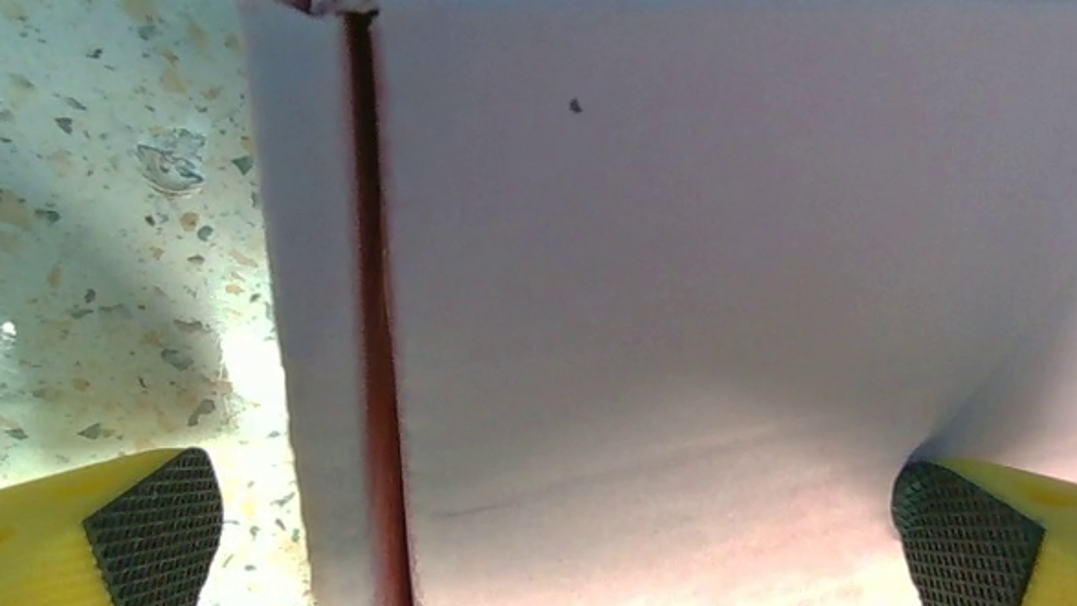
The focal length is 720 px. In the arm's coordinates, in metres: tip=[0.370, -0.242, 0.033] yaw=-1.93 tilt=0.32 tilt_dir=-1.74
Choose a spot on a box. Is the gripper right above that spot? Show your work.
Box: pixel (652, 246)
Where the gripper would land: (558, 489)
Error right in the image ≈ 0.009 m
Error up in the image ≈ 0.035 m
Image right, in the arm's axes = (cos(yaw), sin(yaw)) = (cos(-1.93), sin(-1.93)) = (-0.352, -0.936)
Image up, in the arm's axes = (-sin(yaw), cos(yaw)) = (0.936, -0.352)
Move = error right × image right + error up × image up = 0.009 × (-0.352, -0.936) + 0.035 × (0.936, -0.352) = (0.030, -0.021) m
Target = tip + move = (0.370, -0.242) + (0.030, -0.021) = (0.400, -0.263) m
Length of the move = √(0.030² + (-0.021)²) = 0.037 m
Lined up (within 0.02 m)? 0.037 ≥ 0.02, so no
